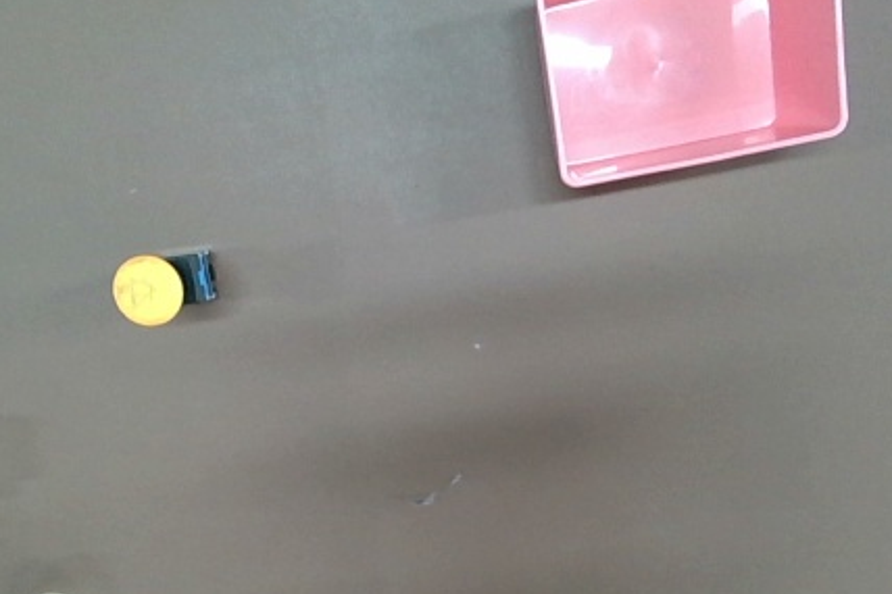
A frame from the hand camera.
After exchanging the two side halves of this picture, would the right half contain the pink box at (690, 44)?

no

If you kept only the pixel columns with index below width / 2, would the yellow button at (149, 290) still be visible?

yes

